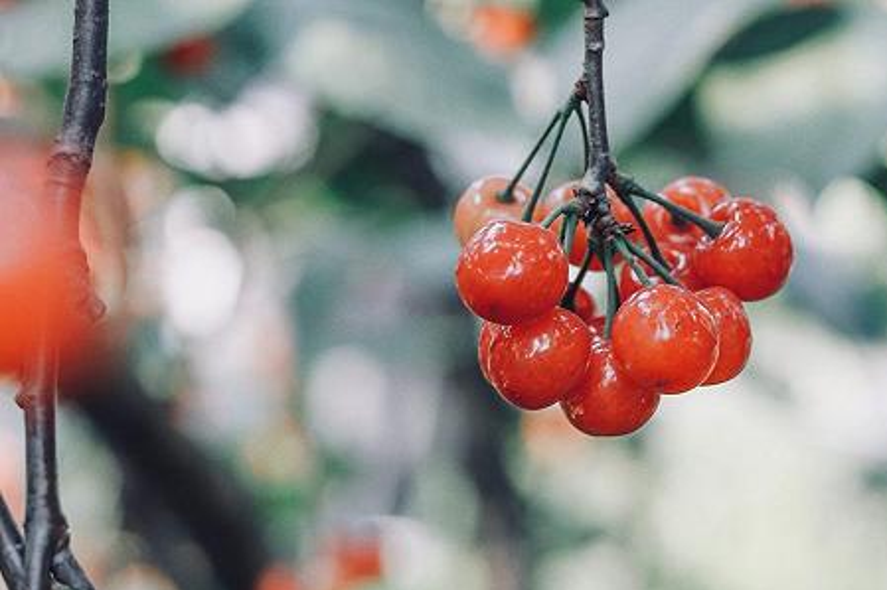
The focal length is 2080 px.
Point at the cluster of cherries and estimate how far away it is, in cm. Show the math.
Location: (641, 306)
Endpoints: (467, 306), (787, 275)
Span in pixels = sqrt((787 - 467)^2 + (306 - 275)^2) = 321 px
Actual span ≈ 4.8 cm
Depth = focal length * actual span / span in pixels = 2080 * 4.8 / 321 = 31.1 cm
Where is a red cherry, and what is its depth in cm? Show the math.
Location: (512, 273)
Endpoints: (455, 283), (565, 261)
Span in pixels = sqrt((565 - 455)^2 + (283 - 261)^2) = 112 px
Actual span ≈ 1.6 cm
Depth = focal length * actual span / span in pixels = 2080 * 1.6 / 112 = 29.7 cm
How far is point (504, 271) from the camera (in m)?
0.295
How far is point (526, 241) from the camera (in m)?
0.295
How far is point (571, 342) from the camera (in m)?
0.306
